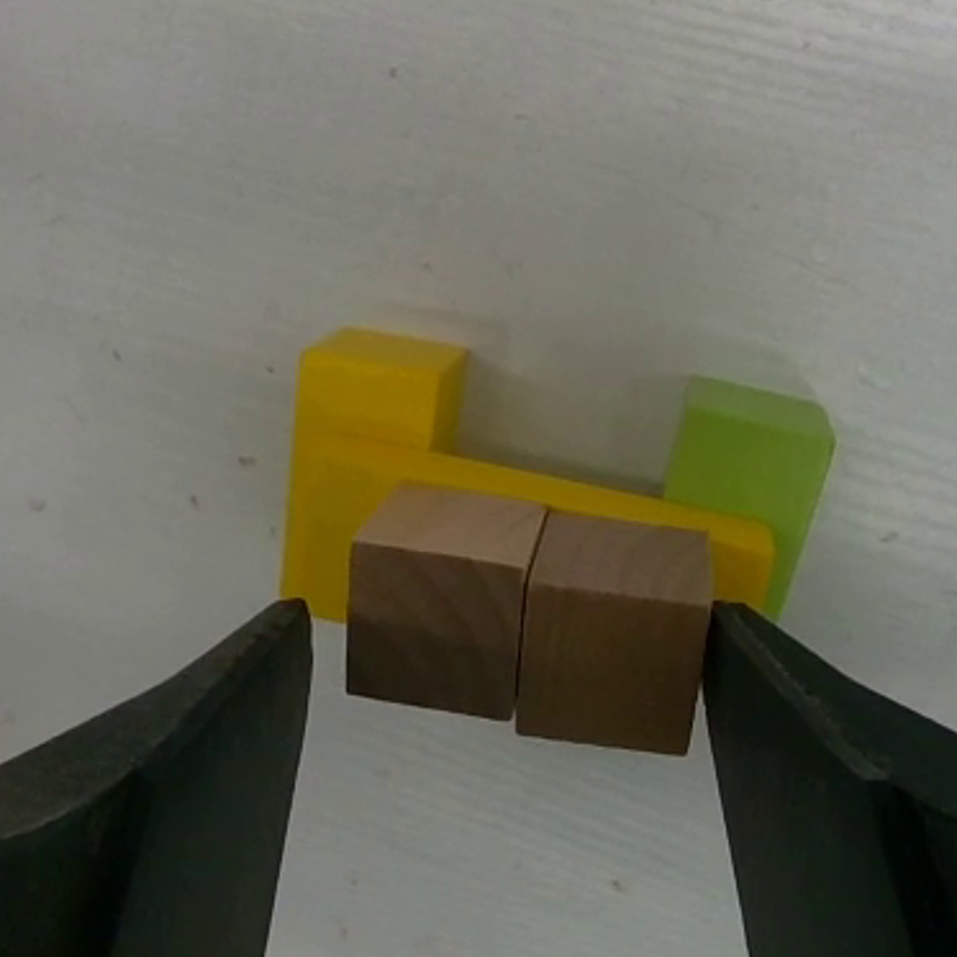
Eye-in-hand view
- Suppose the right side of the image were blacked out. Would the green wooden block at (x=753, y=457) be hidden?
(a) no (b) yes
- b
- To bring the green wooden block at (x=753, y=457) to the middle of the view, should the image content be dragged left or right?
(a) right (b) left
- b
